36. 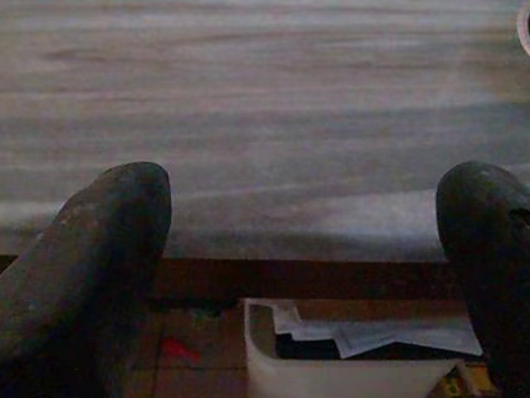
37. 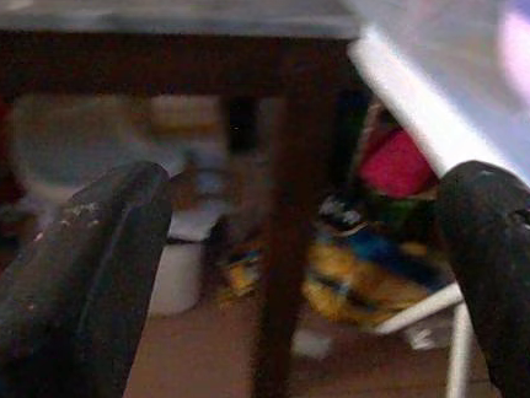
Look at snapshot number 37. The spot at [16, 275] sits 2.6 in from the camera.
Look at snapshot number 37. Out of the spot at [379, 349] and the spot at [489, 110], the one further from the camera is the spot at [379, 349].
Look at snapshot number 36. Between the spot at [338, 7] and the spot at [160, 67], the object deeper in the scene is the spot at [338, 7].
